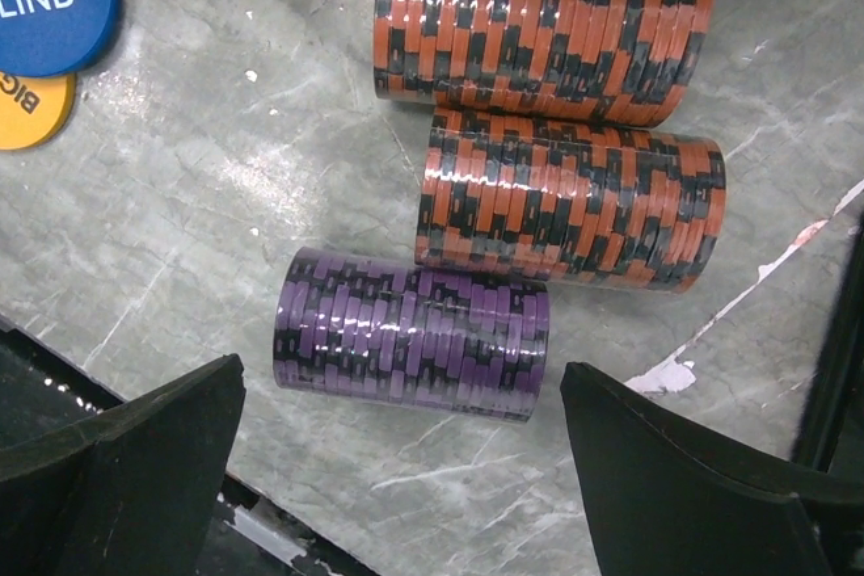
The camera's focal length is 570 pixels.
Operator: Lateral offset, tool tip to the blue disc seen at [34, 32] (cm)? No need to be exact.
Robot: To line the gripper up with the blue disc seen at [34, 32], it needs to move 10 centimetres to the left.
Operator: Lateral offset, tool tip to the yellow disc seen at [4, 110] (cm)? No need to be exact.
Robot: To line the gripper up with the yellow disc seen at [4, 110], it needs to move 12 centimetres to the left.
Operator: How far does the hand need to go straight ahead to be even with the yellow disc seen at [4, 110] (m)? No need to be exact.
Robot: Moving straight along its axis, the tool tip reaches the level of the yellow disc seen at [4, 110] after 0.06 metres.
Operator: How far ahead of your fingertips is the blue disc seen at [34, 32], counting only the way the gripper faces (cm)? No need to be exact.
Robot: To be level with the blue disc seen at [34, 32], the gripper must still advance 7 centimetres.
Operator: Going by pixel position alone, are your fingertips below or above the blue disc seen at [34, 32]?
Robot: The fingertips appear below the blue disc seen at [34, 32] in the camera image.
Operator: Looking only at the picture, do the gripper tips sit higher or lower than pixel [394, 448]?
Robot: In the picture, the gripper tips appear higher than pixel [394, 448].
